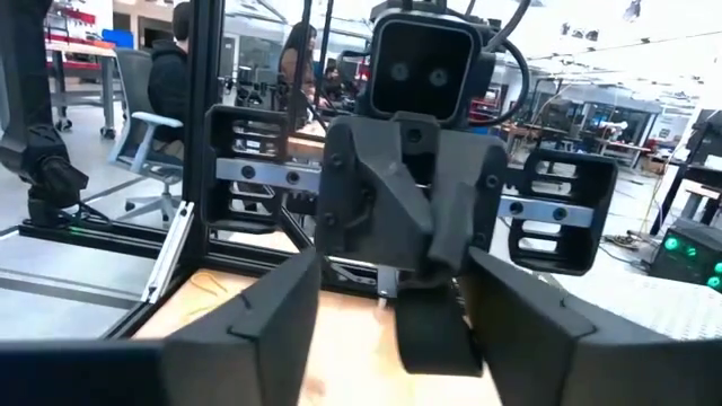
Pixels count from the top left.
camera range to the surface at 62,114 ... 13.8 ft.
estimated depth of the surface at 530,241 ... 0.6 ft.
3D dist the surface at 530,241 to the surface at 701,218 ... 13.5 ft.
